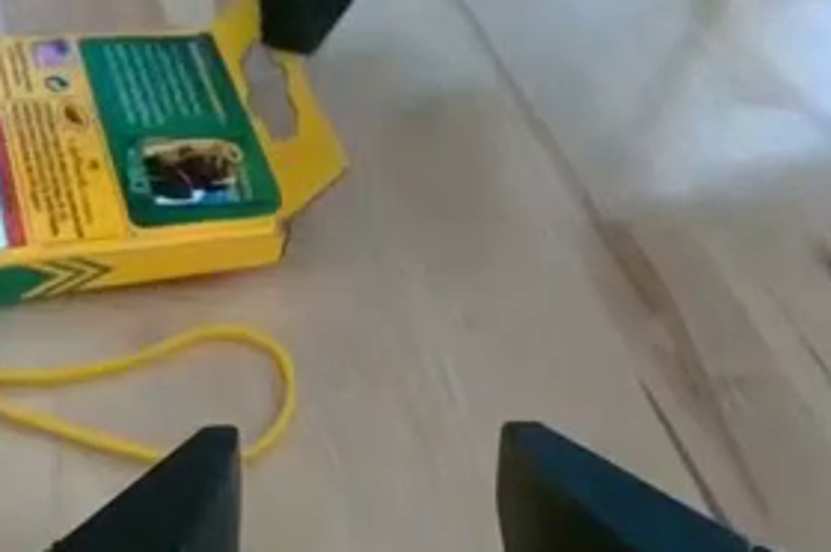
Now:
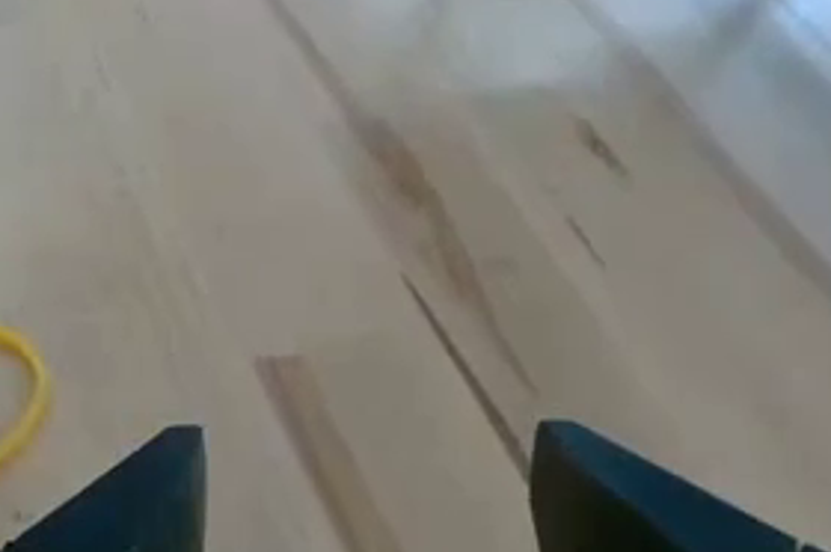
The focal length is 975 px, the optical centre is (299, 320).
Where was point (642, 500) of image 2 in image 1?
on the gripper
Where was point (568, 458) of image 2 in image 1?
on the gripper
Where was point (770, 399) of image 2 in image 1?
out of view
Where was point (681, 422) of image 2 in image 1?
out of view
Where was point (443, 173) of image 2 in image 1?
[682, 284]
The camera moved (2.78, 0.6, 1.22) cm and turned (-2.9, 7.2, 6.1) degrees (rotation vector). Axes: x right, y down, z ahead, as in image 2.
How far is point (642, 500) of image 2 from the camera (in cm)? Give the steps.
In image 1: it moves with the camera, so can't triangulate
Depth ≈ 8.4 cm
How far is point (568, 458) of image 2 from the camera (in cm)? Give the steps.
In image 1: it moves with the camera, so can't triangulate
Depth ≈ 9.8 cm
